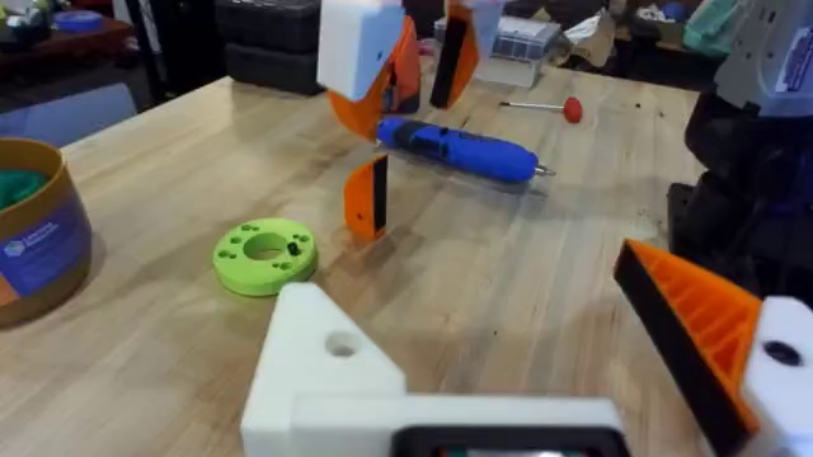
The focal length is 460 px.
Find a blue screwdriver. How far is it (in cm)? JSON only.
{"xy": [492, 158], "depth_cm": 53.0}
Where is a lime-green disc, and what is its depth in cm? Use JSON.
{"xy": [263, 255], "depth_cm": 42.4}
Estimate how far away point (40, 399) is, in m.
0.30
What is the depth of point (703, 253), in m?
0.44
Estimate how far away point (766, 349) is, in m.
0.14
